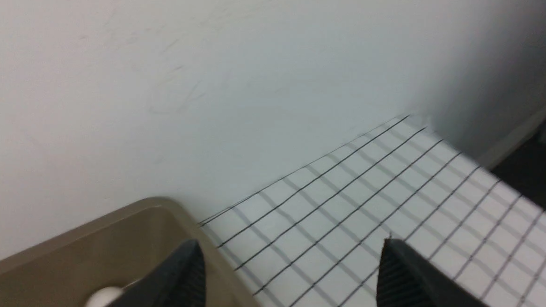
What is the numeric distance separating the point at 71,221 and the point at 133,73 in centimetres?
14.4

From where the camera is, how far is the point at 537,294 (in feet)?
1.826

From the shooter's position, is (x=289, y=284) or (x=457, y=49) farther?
(x=457, y=49)

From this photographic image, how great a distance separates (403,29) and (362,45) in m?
0.083

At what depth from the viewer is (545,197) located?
1868 mm

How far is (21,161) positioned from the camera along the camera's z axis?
11.63 inches

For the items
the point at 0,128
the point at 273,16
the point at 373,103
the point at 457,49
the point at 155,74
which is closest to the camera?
the point at 0,128

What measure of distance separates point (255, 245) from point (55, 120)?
12.50 inches

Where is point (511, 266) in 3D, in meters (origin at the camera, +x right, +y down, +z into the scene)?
(0.337, 0.160, 0.588)

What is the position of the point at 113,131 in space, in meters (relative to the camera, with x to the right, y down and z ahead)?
(-0.124, -0.017, 0.334)

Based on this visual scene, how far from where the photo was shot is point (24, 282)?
1.152 feet

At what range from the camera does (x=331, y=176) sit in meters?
0.680

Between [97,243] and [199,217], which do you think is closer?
[97,243]

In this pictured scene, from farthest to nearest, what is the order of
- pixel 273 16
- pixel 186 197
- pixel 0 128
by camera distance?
pixel 186 197 → pixel 273 16 → pixel 0 128

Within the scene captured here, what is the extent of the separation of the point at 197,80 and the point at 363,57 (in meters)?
0.247

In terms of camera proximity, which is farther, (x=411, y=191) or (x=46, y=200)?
(x=411, y=191)

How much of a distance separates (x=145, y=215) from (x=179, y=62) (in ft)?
0.522

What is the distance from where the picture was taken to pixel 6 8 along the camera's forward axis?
23.8 centimetres

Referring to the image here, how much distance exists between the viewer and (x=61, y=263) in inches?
14.37

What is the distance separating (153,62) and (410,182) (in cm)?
50.0

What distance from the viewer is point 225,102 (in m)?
0.403

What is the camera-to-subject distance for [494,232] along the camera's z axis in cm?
63.8

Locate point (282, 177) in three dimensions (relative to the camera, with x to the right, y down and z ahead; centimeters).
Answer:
(1.4, 3.3, 57.8)
